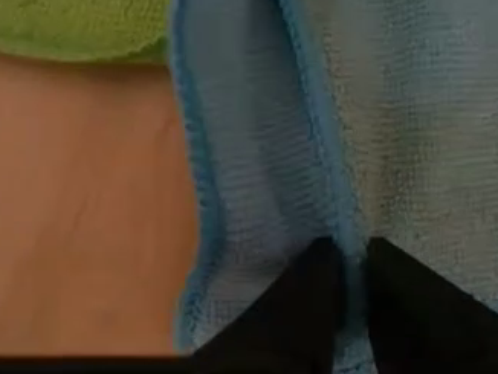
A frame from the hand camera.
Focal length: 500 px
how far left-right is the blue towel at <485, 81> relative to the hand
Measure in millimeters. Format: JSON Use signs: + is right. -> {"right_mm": 33}
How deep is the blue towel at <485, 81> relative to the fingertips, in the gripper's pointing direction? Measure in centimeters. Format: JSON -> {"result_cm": 2.7}
